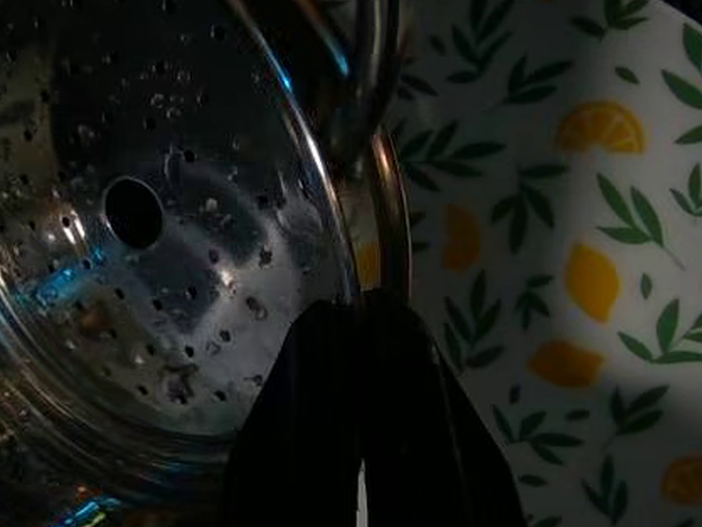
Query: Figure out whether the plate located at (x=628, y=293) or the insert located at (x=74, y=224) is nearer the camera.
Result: Should be the plate.
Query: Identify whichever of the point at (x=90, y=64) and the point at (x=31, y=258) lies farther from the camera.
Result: I think the point at (x=31, y=258).
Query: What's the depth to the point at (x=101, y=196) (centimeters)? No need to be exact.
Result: Looks like 19 centimetres.
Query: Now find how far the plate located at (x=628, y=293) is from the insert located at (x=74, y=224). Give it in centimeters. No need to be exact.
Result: The distance is about 15 centimetres.
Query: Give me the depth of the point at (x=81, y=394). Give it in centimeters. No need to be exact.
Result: I'd say 20 centimetres.
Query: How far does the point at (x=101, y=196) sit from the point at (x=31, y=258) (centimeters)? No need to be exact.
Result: ~4 centimetres
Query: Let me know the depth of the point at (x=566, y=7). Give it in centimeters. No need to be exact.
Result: About 16 centimetres.
